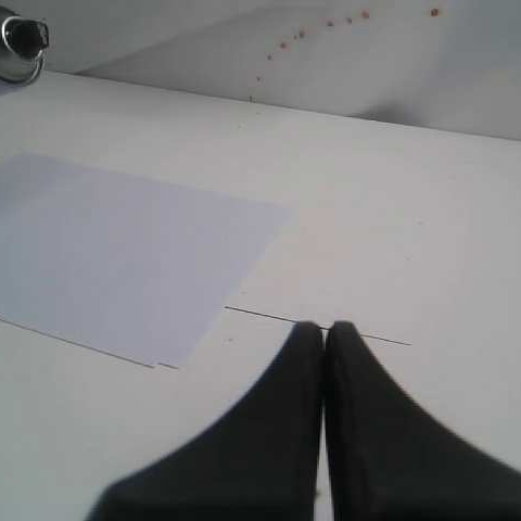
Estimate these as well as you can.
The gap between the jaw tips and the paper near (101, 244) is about 37.3 cm.
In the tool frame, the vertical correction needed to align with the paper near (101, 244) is 8.7 cm down.
